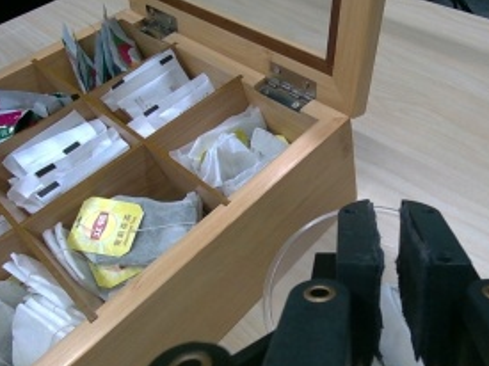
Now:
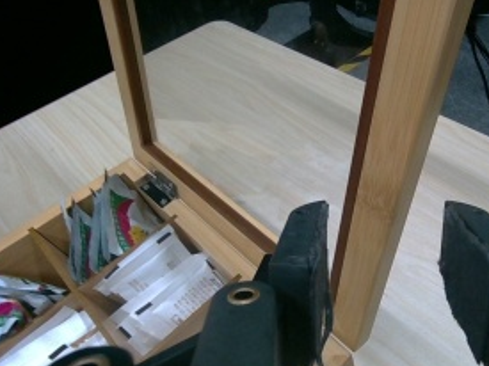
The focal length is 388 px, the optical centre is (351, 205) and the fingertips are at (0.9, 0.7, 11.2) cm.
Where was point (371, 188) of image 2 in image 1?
out of view
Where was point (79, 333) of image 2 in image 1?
[90, 136]
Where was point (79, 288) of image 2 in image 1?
[87, 96]
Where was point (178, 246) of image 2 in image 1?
[179, 72]
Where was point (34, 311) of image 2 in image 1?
[45, 116]
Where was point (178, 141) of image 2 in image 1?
out of view
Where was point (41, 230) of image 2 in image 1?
[44, 60]
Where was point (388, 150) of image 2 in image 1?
out of view
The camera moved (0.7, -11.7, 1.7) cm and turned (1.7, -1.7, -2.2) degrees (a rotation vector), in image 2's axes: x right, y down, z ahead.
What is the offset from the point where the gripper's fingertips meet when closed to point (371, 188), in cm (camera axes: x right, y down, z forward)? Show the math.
Match in image 1: out of view, so can't triangulate
Depth: about 14.4 cm
Right of the camera = (x - centre x) * depth / focal length = (371 - 351) * 14.4 / 388 = 0.7 cm
Down from the camera = (y - centre y) * depth / focal length = (188 - 205) * 14.4 / 388 = -0.6 cm
Offset = (right, down, depth) - fingertips = (0.7, -0.6, 14.4) - (0.9, 0.7, 11.2) = (-0.2, -1.3, 3.2) cm
Between the fingers? no
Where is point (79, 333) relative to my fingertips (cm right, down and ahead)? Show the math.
Match in image 1: (90, 136)
Lens distortion: small
With the camera's turn undone = (90, 136) rotated by (-1.7, 1.7, 2.2) degrees = (110, 140)
Shift in y = 140 - 333 = -193 px
Pixels from centre = 140 - 205 = -65 px
Depth = (focal length * move down - pixels from centre * move ahead) / shift = (388 * (-11.7) - (-65) * 1.7) / (-193) = (-4539.6 - (-110.5)) / (-193) = -4429.1 / (-193) = 22.9 cm
Right of the camera: about -16.2 cm
Down from the camera: about 7.7 cm
Offset = (right, down, depth) - fingertips = (-16.2, 7.7, 22.9) - (0.9, 0.7, 11.2) = (-17.1, 7.0, 11.7) cm
Between the fingers? no
